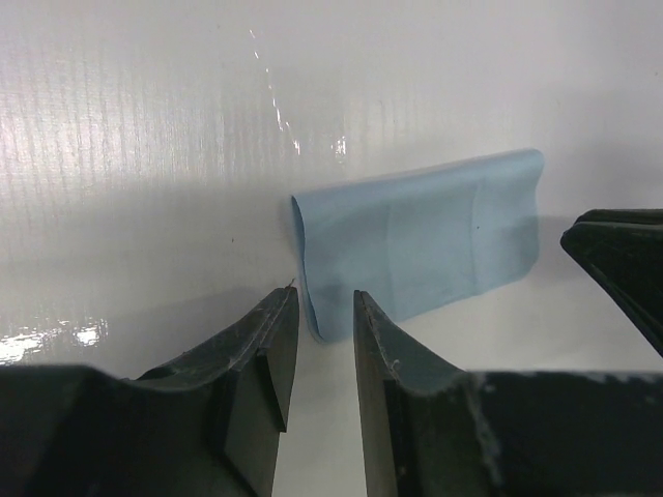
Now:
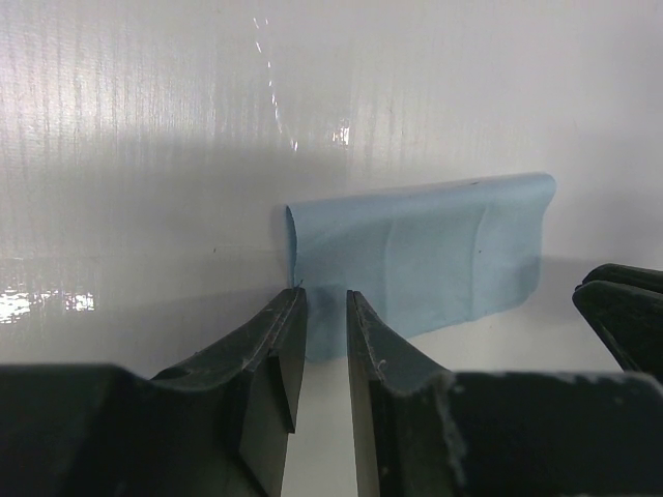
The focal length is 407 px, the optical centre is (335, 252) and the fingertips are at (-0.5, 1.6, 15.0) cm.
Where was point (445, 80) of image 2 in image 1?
[429, 70]
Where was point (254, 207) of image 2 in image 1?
[263, 200]
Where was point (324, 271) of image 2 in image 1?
[332, 255]
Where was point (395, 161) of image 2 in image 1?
[389, 147]
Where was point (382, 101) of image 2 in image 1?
[372, 94]
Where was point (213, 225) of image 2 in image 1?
[228, 219]
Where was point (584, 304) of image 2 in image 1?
[572, 246]
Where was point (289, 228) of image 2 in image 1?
[296, 216]
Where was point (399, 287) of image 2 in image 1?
[404, 266]
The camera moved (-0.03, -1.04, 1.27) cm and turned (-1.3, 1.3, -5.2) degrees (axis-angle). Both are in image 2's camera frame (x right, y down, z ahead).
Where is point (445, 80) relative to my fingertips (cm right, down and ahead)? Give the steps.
Match in image 1: (429, 70)
Lens distortion: small
Without the rotation = (429, 70) rotated by (1.3, -1.3, 5.2) degrees = (437, 69)
Disparity in y = 69 - 80 = -11 px
Pixels from centre = 69 - 252 = -183 px
Depth = (focal length · move down - pixels from centre · move ahead) / disparity = (407 · (-1.04) - (-183) · 1.27) / (-11) = (-423.28 - (-232.41)) / (-11) = -190.87 / (-11) = 17.4 cm
Right of the camera = (x - centre x) · depth / focal length = (445 - 335) · 17.4 / 407 = 4.7 cm
Down from the camera = (y - centre y) · depth / focal length = (80 - 252) · 17.4 / 407 = -7.4 cm
From the fingertips = (right, down, depth) - fingertips = (4.7, -7.4, 17.4) - (-0.5, 1.6, 15.0) = (5.2, -9.0, 2.4) cm
Would the fingertips close on that exact spot? no
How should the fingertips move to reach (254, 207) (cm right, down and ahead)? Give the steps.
Match in image 1: (263, 200)
Lens distortion: small
Without the rotation = (263, 200) rotated by (1.3, -1.3, 5.2) degrees = (259, 184)
Disparity in y = 184 - 207 = -23 px
Pixels from centre = 184 - 252 = -68 px
Depth = (focal length · move down - pixels from centre · move ahead) / disparity = (407 · (-1.04) - (-68) · 1.27) / (-23) = (-423.28 - (-86.36)) / (-23) = -336.92 / (-23) = 14.6 cm
Right of the camera = (x - centre x) · depth / focal length = (254 - 335) · 14.6 / 407 = -2.9 cm
Down from the camera = (y - centre y) · depth / focal length = (207 - 252) · 14.6 / 407 = -1.6 cm
From the fingertips = (right, down, depth) - fingertips = (-2.9, -1.6, 14.6) - (-0.5, 1.6, 15.0) = (-2.4, -3.2, -0.4) cm
Would the fingertips close on that exact spot? no
